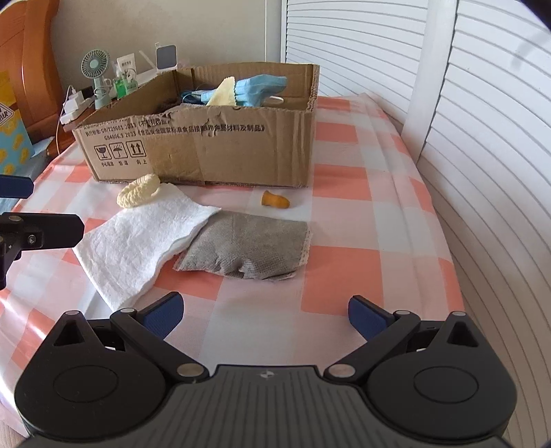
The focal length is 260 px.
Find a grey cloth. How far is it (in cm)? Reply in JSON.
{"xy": [236, 244], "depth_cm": 16.9}
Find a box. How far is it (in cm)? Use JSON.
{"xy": [199, 145], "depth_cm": 20.2}
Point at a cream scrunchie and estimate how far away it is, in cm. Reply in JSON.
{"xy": [136, 193], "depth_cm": 20.2}
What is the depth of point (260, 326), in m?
0.147
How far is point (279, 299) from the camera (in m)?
0.159
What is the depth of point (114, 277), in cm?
16.2
